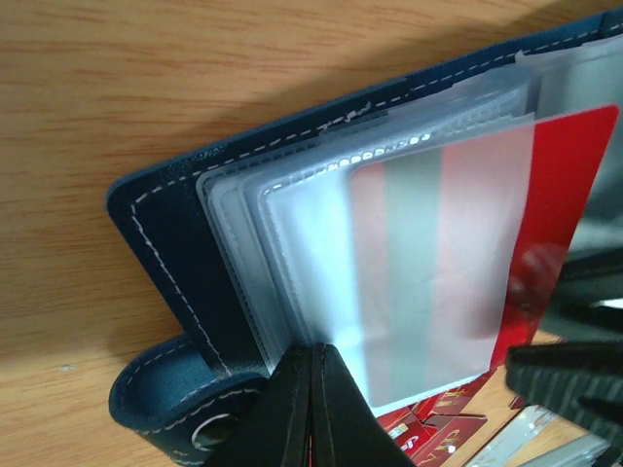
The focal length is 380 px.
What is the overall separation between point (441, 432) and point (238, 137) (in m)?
0.177

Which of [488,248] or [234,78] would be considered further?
[488,248]

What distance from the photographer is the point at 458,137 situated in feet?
0.234

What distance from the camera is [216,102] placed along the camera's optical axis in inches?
2.50

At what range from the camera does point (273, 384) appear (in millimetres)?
71

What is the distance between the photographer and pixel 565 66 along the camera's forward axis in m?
0.077

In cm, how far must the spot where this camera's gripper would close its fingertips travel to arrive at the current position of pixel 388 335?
2.1

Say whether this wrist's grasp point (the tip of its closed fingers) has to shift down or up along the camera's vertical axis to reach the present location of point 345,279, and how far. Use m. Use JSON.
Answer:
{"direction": "up", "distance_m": 0.023}

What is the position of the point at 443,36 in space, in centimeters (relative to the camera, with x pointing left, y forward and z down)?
(-2.6, 7.3, -3.7)

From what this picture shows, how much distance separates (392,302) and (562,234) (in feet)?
0.142

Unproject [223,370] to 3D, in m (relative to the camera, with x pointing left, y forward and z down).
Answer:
(0.021, 0.092, 0.034)

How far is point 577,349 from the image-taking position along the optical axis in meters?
0.089

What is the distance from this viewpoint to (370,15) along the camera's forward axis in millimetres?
65

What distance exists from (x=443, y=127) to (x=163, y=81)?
0.049 m

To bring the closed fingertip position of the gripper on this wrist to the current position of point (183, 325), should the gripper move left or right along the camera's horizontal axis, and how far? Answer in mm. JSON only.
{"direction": "left", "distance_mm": 27}

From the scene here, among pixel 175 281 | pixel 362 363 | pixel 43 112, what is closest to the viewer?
pixel 43 112

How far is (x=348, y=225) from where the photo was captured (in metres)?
0.075

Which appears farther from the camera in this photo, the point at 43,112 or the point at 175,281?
the point at 175,281

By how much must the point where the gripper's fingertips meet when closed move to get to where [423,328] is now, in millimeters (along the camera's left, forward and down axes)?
(-30, 4, -8)

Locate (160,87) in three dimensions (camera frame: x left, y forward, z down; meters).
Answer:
(0.023, 0.059, -0.022)

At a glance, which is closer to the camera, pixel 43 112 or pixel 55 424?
pixel 43 112

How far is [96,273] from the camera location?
0.235 ft

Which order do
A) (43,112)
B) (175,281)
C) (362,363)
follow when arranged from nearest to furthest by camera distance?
(43,112), (175,281), (362,363)

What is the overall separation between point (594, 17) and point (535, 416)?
229mm

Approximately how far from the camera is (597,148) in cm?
7.5

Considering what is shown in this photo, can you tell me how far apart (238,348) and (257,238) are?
0.032 m

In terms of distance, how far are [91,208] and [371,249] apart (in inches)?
2.09
